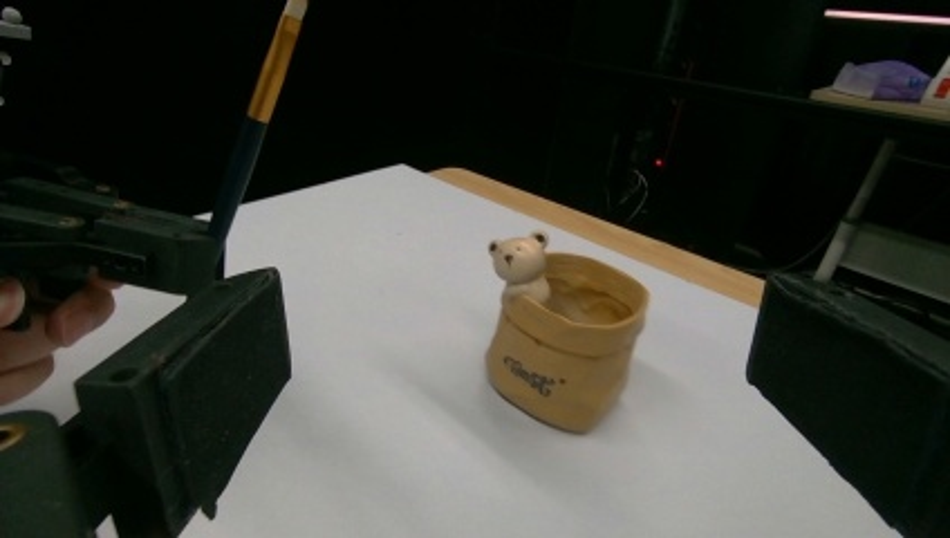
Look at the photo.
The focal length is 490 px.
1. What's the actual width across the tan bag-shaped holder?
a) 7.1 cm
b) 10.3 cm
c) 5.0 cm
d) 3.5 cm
a)
